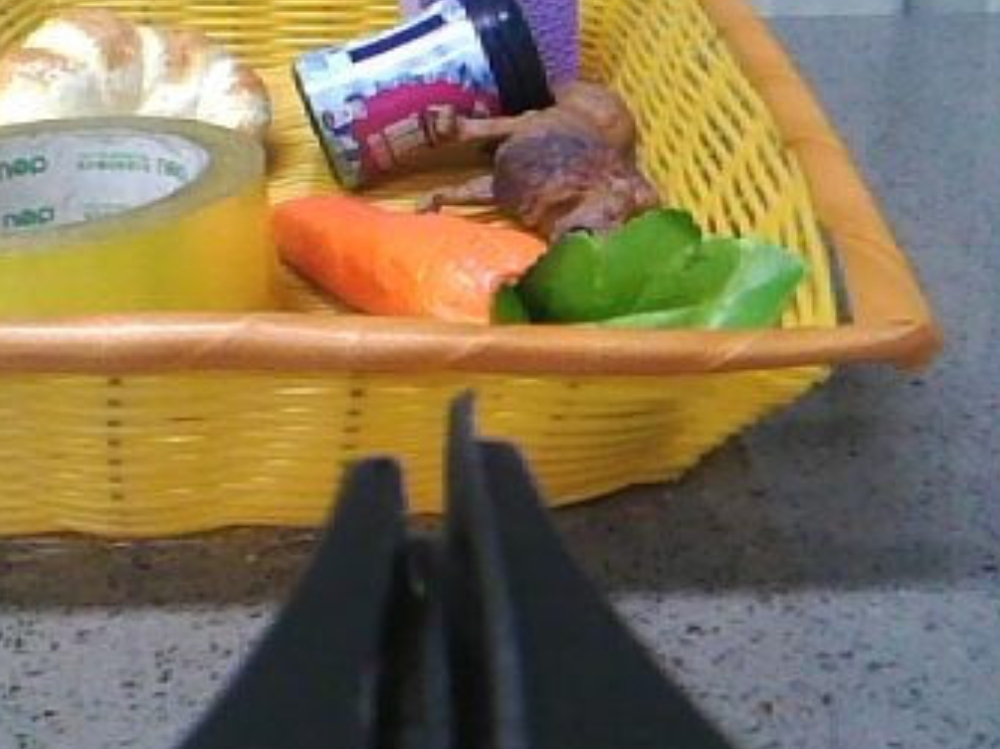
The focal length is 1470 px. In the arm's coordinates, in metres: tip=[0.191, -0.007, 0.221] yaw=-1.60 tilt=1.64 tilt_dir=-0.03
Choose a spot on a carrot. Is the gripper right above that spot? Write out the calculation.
Carrot: at (380, 258)
Where the gripper would land: below the picture
Offset right in the picture ≈ -0.015 m
Offset up in the picture ≈ 0.250 m
Picture right, in the arm's axes = (cos(yaw), sin(yaw)) = (cos(-1.60), sin(-1.60)) = (-0.029, -1.000)
Picture up, in the arm's axes = (-sin(yaw), cos(yaw)) = (1.000, -0.029)
Move = offset right · picture right + offset up · picture up = -0.015 · (-0.029, -1.000) + 0.250 · (1.000, -0.029) = (0.250, 0.008) m
Goal = tip + move = (0.191, -0.007) + (0.250, 0.008) = (0.441, 0.001) m
Distance to move = √(0.250² + 0.008²) = 0.250 m
Lined up (within 0.02 m)? 0.250 ≥ 0.02, so no
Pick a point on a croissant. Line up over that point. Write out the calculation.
Croissant: at (91, 61)
Where the gripper would land: below the picture
Offset right in the picture ≈ -0.116 m
Offset up in the picture ≈ 0.384 m
Picture right, in the arm's axes = (cos(yaw), sin(yaw)) = (cos(-1.60), sin(-1.60)) = (-0.029, -1.000)
Picture up, in the arm's axes = (-sin(yaw), cos(yaw)) = (1.000, -0.029)
Move = offset right · picture right + offset up · picture up = -0.116 · (-0.029, -1.000) + 0.384 · (1.000, -0.029) = (0.387, 0.105) m
Goal = tip + move = (0.191, -0.007) + (0.387, 0.105) = (0.578, 0.098) m
Distance to move = √(0.387² + 0.105²) = 0.401 m
Lined up before the move (within 0.02 m)? 0.401 ≥ 0.02, so no
